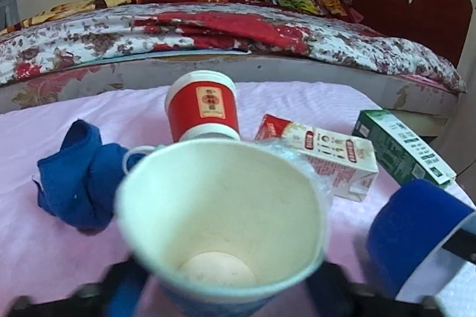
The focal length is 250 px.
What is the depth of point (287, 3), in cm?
100.0
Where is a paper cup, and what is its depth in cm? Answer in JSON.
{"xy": [227, 220], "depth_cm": 12.7}
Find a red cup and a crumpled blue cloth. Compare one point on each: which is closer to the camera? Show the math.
Red cup: pixel (202, 107), depth ~ 19.3 cm
Crumpled blue cloth: pixel (79, 179), depth ~ 14.2 cm
Depths: 14.2 < 19.3
Closer to the camera: crumpled blue cloth
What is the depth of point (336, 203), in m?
0.198
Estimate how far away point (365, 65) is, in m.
0.454
